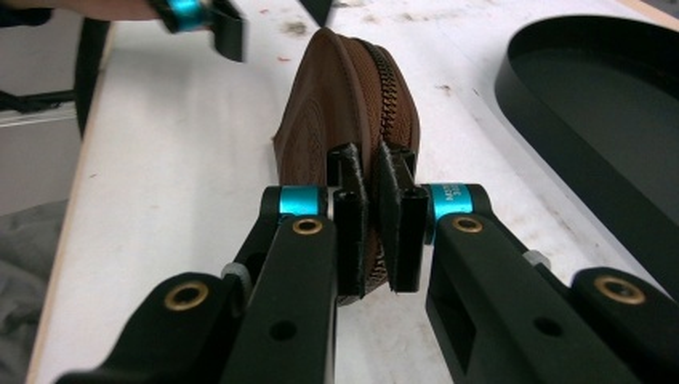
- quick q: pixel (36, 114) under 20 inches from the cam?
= No.
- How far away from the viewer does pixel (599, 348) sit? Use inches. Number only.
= 1.7
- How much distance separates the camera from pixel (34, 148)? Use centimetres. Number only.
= 105.7
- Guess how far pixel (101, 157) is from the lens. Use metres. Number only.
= 0.225
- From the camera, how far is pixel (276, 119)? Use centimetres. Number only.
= 24.7
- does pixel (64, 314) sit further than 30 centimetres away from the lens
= No.
